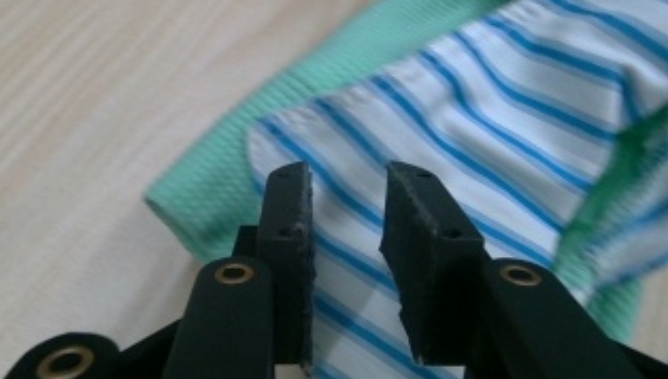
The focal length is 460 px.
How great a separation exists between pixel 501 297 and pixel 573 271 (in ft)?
0.283

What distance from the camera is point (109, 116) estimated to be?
149 millimetres

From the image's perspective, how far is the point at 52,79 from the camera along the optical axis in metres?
0.150

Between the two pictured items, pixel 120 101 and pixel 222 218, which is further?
pixel 120 101

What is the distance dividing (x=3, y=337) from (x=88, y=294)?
0.023 metres

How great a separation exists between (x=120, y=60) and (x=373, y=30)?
0.302 feet

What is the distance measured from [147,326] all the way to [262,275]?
0.077 meters

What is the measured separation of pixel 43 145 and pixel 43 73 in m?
0.028

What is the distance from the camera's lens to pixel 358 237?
0.113 meters

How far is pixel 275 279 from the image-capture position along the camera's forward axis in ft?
0.248

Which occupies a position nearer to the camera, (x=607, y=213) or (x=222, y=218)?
(x=222, y=218)

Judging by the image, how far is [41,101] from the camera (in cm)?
14.7

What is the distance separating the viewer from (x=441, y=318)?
7.8 centimetres

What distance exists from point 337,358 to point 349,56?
10.2cm

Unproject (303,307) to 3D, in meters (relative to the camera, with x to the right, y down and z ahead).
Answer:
(-0.005, 0.020, 0.078)

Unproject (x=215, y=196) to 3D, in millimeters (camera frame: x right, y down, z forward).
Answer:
(-29, 2, 113)

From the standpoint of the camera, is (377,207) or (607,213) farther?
(607,213)

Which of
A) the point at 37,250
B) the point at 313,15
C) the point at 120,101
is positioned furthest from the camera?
the point at 313,15

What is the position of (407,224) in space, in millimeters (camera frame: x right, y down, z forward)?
(14, 7, 88)

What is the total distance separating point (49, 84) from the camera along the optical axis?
0.491ft

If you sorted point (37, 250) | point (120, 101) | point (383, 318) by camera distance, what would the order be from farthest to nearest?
point (120, 101) > point (37, 250) > point (383, 318)

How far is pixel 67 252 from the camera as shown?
0.132 m

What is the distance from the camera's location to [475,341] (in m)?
0.076
